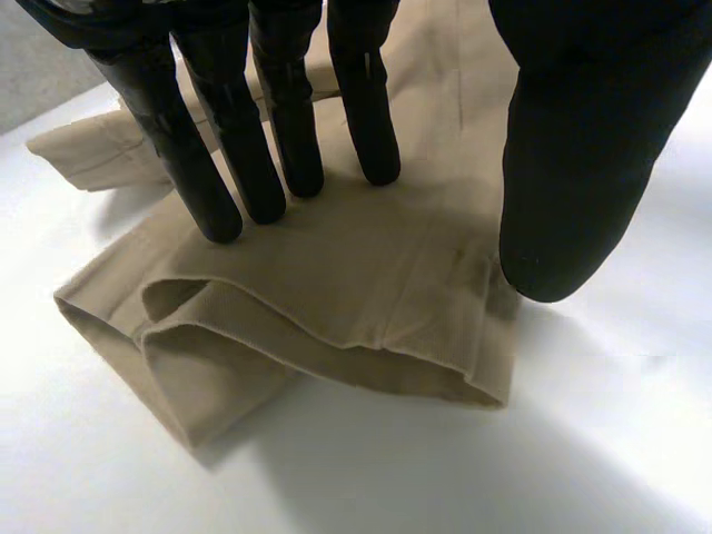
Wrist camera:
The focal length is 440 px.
Straight-line distance, the surface at (21, 118) to the surface at (579, 389): 0.757 m.
The surface at (623, 307) lies at roughly 0.165 m from the camera.
The distance separating the surface at (26, 348) and the surface at (41, 69) is roughly 0.585 m.
In this image, the depth of the surface at (41, 69) is roughly 0.599 m.
Of the surface at (19, 304) and the surface at (21, 118), the camera is farther from the surface at (21, 118).
Taking depth into account, the surface at (19, 304) and the surface at (623, 307) are 0.284 m apart.
